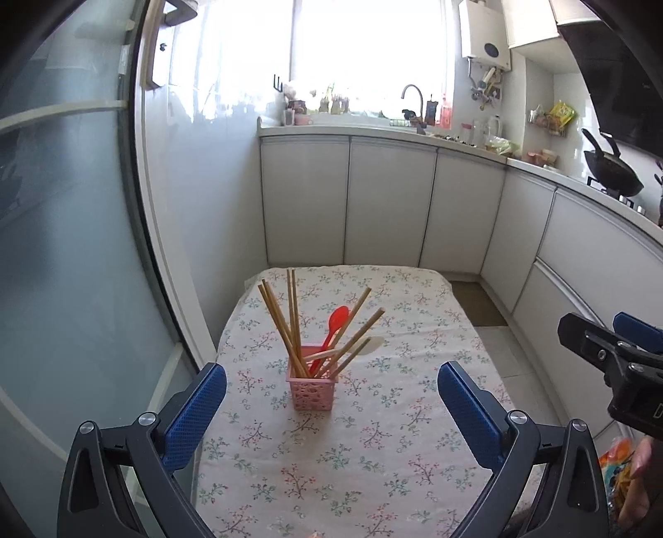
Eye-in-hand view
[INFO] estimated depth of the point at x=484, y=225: 1164 millimetres
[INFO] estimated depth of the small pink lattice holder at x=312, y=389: 379 millimetres
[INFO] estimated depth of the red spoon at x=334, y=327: 405 millimetres
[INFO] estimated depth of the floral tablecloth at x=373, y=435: 379 millimetres
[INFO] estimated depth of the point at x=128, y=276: 243 millimetres
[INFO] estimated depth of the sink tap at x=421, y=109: 1177 millimetres
